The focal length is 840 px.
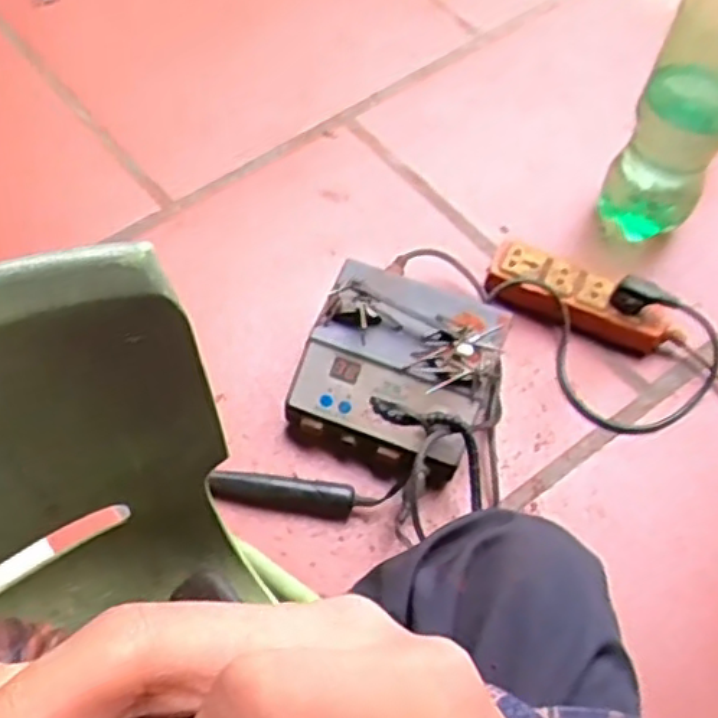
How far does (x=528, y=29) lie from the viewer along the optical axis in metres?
1.109

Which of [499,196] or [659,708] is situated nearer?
[659,708]

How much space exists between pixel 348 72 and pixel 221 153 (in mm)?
211

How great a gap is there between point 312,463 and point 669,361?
0.376 meters

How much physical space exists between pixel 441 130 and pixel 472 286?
0.845ft

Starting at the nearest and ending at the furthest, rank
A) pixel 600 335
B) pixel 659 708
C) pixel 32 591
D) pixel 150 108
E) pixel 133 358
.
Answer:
pixel 133 358 < pixel 32 591 < pixel 659 708 < pixel 600 335 < pixel 150 108

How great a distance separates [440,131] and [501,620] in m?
0.709

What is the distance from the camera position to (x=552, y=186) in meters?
1.012

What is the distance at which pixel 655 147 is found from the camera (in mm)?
876

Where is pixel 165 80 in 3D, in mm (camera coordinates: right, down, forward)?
(-236, -336, 1038)

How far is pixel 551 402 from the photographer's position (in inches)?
33.88

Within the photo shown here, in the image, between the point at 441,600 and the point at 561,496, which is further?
the point at 561,496

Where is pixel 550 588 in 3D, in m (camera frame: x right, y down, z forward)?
(0.115, 0.139, 0.513)

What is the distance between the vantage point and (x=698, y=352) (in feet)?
2.823

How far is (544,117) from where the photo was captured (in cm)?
105.7

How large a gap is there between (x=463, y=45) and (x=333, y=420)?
0.565 metres

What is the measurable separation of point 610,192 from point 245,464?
490 millimetres

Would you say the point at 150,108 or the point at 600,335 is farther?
the point at 150,108

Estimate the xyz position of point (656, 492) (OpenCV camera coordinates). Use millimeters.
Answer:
(279, 127, 818)

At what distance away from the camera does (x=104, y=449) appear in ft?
1.342

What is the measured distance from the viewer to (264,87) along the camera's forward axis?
1.064m

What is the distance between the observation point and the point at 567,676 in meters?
0.482

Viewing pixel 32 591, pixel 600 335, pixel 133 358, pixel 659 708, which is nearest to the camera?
pixel 133 358
